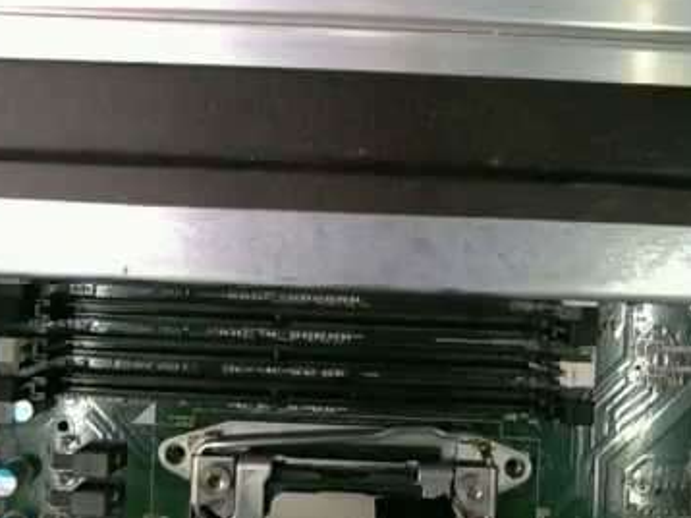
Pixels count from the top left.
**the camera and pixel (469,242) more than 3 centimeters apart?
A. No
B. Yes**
B

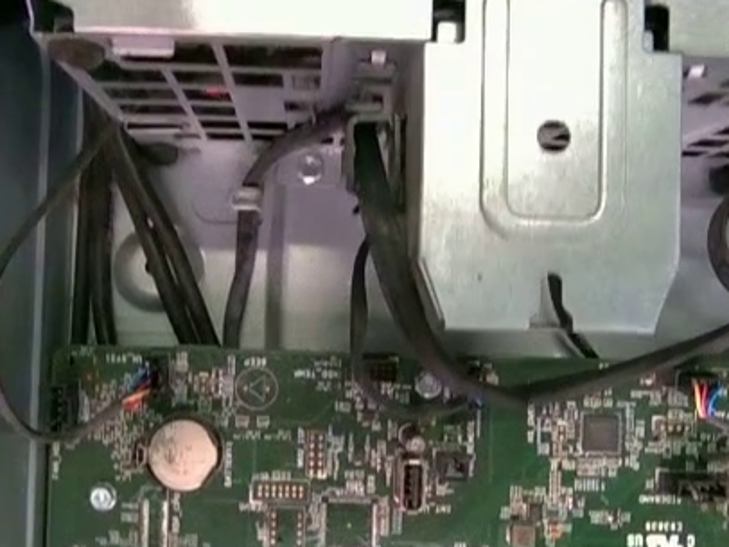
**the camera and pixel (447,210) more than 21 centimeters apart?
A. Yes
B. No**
B

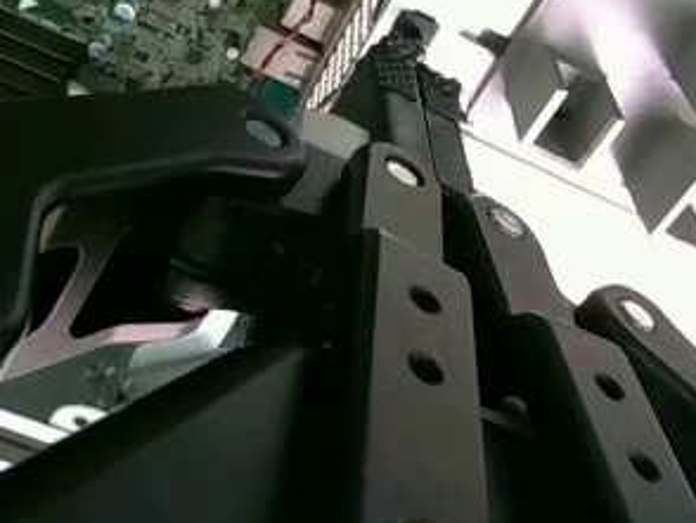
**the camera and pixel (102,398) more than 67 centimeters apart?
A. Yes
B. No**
B

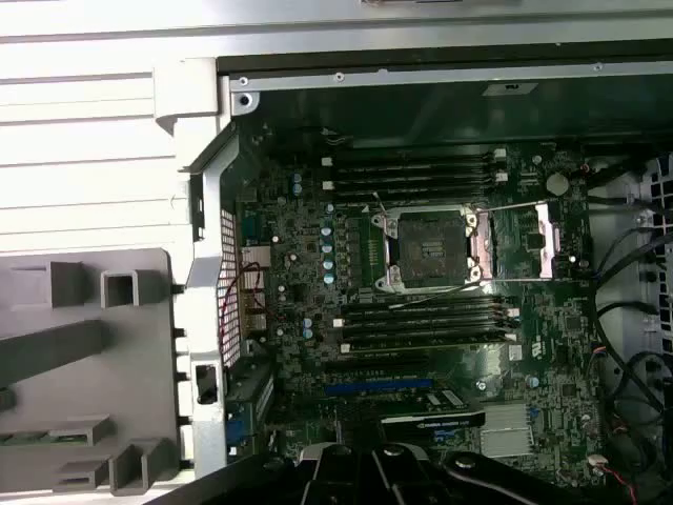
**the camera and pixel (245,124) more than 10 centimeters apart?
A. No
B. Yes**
B

